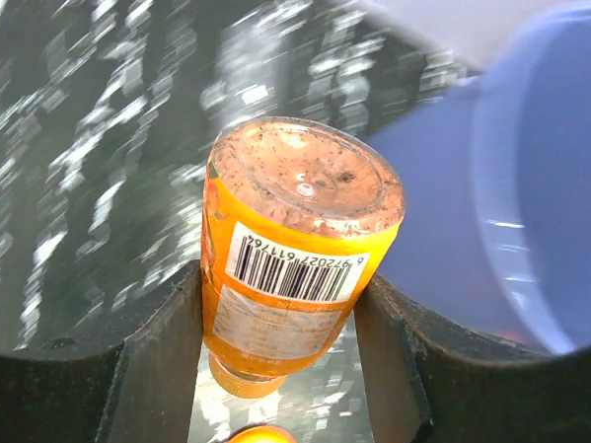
**Question:** For this image, determine the depth of pixel 136,332.
(A) 1 in
(B) 6 in
(C) 2 in
(D) 3 in
**Answer:** D

**Question:** the depth at pixel 275,192?
(A) 2 in
(B) 4 in
**Answer:** B

**Question:** Looking from the camera, how much further away is pixel 536,309 than pixel 47,432?
(A) 30 in
(B) 14 in
(C) 6 in
**Answer:** C

**Question:** Compute the depth of pixel 463,300 in camera coordinates.
(A) 23 in
(B) 7 in
(C) 10 in
(D) 15 in
**Answer:** C

